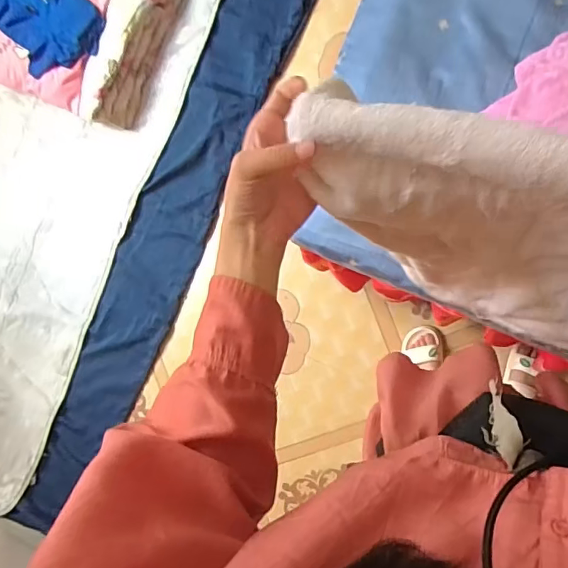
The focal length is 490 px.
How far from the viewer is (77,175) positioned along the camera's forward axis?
5.587 feet

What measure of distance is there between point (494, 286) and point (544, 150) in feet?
1.087

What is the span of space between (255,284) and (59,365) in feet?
5.107

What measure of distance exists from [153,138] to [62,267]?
53.4 cm

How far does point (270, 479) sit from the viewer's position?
39.0 centimetres

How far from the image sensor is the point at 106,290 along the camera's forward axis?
1716mm

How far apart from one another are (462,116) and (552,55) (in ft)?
2.027

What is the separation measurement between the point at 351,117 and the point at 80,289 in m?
1.569

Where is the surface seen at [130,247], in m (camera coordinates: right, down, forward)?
(-0.493, -0.114, 1.680)

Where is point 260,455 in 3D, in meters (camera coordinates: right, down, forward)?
(-0.018, 0.137, 0.386)

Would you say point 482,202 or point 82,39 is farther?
point 82,39

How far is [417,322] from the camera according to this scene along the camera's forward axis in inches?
54.40

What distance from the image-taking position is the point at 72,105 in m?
1.587

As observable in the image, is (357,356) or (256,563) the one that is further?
(357,356)

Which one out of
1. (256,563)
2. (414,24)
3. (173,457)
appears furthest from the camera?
(414,24)

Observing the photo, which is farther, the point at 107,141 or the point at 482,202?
the point at 107,141

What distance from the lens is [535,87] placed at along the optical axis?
0.779 metres

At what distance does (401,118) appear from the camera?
324 millimetres

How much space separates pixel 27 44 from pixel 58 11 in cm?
12.7

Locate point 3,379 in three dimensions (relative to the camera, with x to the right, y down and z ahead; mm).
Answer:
(-997, 350, 1855)

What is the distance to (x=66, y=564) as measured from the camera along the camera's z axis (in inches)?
9.75

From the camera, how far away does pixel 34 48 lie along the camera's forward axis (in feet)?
5.057

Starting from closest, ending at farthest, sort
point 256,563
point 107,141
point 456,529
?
point 256,563
point 456,529
point 107,141
